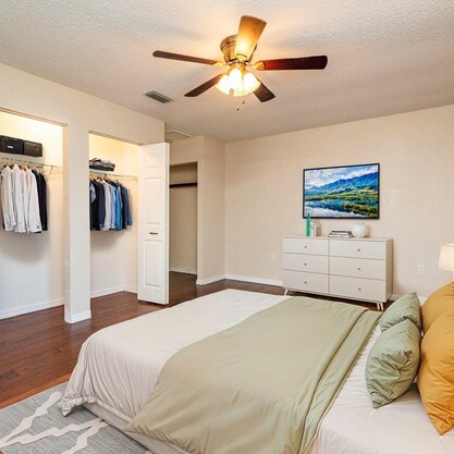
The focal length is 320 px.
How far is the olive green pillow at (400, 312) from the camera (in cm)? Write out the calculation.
Opposite edges: (379, 321), (421, 321)
True size ≈ 23.6 cm
Apparent size = 421 - 379 = 42 px
Distance from the camera = focal length × true size / apparent size = 320 × 23.6 / 42 = 179.8 cm
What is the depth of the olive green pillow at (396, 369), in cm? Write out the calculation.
Opposite edges: (397, 323), (387, 404)
True size ≈ 31.5 cm
Apparent size = √((397 - 387)² + (404 - 323)²) = 82 px
Distance from the camera = focal length × true size / apparent size = 320 × 31.5 / 82 = 122.9 cm
